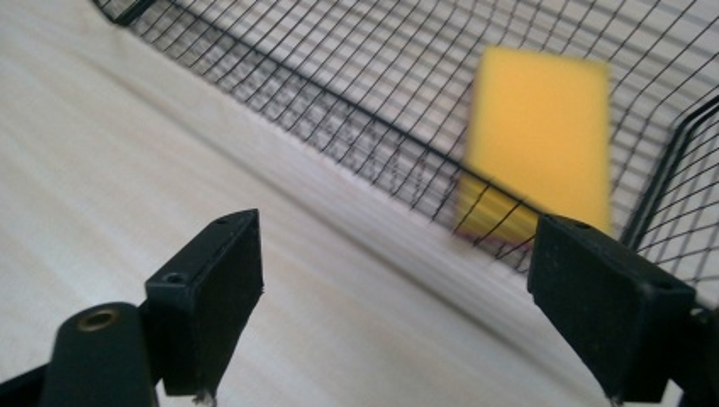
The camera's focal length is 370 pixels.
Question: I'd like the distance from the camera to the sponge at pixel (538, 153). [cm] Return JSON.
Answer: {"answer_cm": 19.2}

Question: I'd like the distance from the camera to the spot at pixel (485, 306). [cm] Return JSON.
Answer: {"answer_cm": 19.3}

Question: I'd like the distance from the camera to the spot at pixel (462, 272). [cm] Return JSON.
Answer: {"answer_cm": 19.9}

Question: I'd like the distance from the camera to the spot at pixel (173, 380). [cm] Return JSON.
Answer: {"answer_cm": 6.6}

